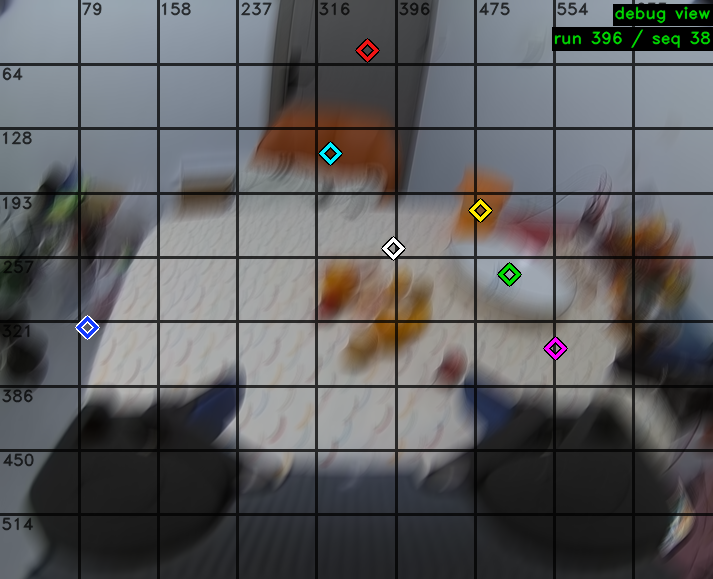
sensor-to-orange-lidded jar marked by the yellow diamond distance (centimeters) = 58.2
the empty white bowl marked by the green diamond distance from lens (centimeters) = 48.9
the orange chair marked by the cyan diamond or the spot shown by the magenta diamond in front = spot shown by the magenta diamond
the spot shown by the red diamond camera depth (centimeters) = 143.4
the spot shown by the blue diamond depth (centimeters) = 123.6
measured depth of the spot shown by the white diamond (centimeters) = 52.3
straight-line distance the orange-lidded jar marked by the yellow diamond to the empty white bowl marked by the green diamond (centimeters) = 15.9
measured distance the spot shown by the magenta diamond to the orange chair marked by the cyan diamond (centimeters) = 93.4
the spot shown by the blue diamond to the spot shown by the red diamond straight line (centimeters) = 203.7
